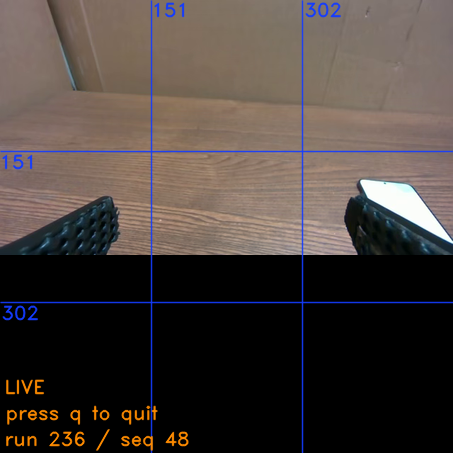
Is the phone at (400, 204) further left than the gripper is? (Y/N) N
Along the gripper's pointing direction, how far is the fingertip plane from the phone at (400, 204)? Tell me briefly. It's 16.0 cm.
